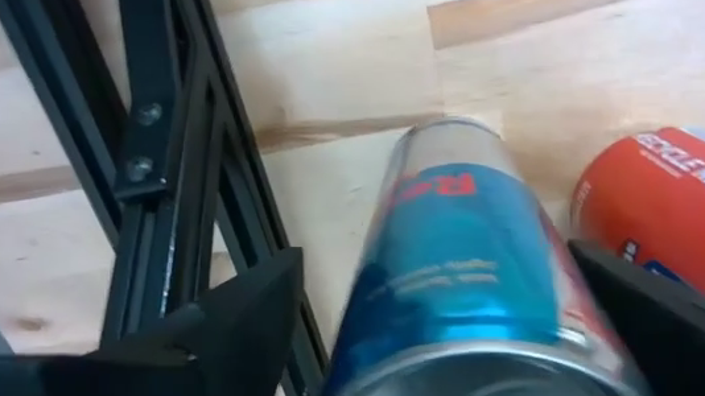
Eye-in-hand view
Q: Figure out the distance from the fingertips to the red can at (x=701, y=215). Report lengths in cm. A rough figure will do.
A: I'd put it at 7 cm.
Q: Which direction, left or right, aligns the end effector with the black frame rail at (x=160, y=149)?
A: For the black frame rail at (x=160, y=149), it's left.
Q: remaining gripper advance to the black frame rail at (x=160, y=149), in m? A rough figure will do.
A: That'd be 0.04 m.
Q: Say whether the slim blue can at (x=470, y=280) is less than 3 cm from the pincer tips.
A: no
